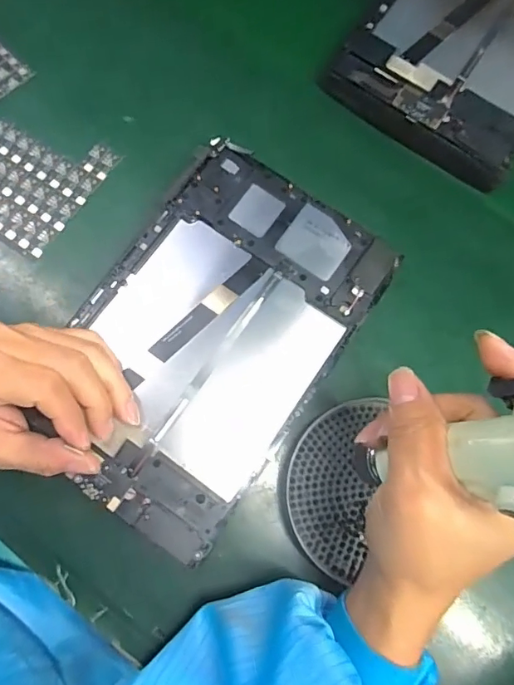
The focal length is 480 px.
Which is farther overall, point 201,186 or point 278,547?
point 201,186

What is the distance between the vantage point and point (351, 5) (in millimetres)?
393

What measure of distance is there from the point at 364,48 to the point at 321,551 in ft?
1.190

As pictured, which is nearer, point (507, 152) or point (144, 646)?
point (144, 646)

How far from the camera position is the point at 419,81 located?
377mm

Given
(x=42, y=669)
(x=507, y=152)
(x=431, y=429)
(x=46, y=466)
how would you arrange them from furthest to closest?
(x=507, y=152), (x=42, y=669), (x=46, y=466), (x=431, y=429)

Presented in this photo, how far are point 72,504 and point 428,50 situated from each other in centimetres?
41.9

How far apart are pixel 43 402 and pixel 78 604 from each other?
0.142 m

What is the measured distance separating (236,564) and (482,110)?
364mm

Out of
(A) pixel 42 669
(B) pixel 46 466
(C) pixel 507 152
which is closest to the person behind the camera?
(B) pixel 46 466

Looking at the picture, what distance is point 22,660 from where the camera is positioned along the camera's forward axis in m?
0.301

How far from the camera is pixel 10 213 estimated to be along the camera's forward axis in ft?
1.088

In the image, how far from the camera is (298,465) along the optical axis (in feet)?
1.007

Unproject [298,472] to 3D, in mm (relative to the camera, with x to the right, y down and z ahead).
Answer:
(25, 82, 306)

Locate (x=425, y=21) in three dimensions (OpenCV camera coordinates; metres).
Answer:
(0.126, -0.244, 0.390)

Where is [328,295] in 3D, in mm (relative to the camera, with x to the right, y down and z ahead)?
(44, -30, 318)

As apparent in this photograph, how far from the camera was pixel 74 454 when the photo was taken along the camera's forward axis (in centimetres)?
23.5

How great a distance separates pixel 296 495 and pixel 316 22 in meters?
0.356

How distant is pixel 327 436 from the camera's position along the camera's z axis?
12.36 inches

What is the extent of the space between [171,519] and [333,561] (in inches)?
4.08

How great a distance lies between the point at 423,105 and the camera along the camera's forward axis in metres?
0.370

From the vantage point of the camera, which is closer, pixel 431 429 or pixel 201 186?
pixel 431 429

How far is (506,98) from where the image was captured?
1.248 feet
